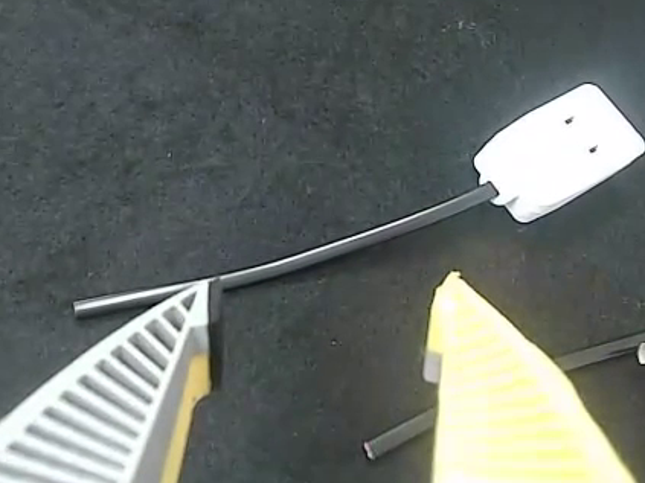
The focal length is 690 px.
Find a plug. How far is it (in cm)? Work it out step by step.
Position in the image: (575, 140)
Endpoints: (532, 112), (582, 192)
Span in the image = √((582 - 532)² + (192 - 112)²) = 94 px
True span ≈ 2.9 cm
Depth = focal length × true span / span in the image = 690 × 2.9 / 94 = 21.3 cm
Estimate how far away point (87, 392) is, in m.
0.10
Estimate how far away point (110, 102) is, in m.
0.22
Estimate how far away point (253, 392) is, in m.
0.19
